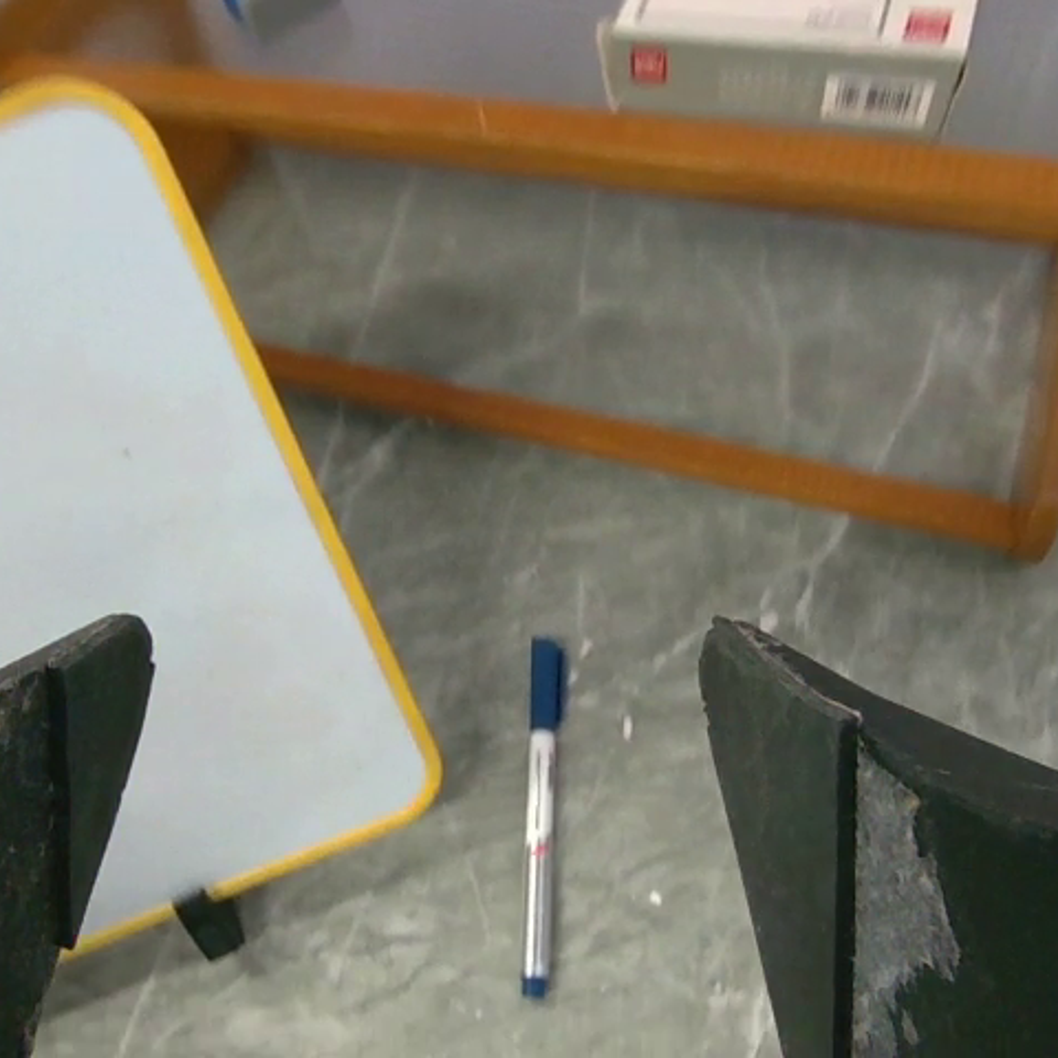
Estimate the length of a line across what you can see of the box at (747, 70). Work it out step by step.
True span ≈ 11.5 cm
Edges: (602, 70), (964, 70)
Span in the image = 964 − 602 = 362 px
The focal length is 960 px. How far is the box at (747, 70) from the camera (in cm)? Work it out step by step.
Depth = focal length × true span ÷ span in the image = 960 × 11.5 ÷ 362 = 30.5 cm
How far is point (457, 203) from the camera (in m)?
0.562
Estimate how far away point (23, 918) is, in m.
0.108
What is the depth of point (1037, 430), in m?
0.404
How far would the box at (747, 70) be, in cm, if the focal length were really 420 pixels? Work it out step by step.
Depth = focal length × true span ÷ span in the image = 420 × 11.5 ÷ 362 = 13.3 cm
